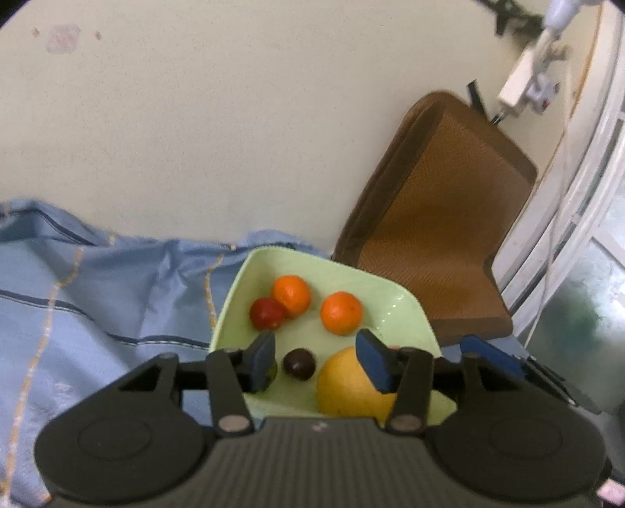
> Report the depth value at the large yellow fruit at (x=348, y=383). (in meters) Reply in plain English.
Its depth is about 0.169m.
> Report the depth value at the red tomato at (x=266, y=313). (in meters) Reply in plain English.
Its depth is about 0.234m.
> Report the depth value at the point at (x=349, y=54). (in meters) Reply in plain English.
Its depth is about 0.218m.
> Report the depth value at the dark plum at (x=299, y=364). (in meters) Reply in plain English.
Its depth is about 0.195m.
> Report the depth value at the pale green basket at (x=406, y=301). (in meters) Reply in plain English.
Its depth is about 0.280m.
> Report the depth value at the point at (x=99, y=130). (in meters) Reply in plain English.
Its depth is about 0.181m.
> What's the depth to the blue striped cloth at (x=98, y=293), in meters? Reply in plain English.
Looks like 0.198m.
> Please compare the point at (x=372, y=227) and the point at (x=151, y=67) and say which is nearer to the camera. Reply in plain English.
Pretty sure it's the point at (x=151, y=67).
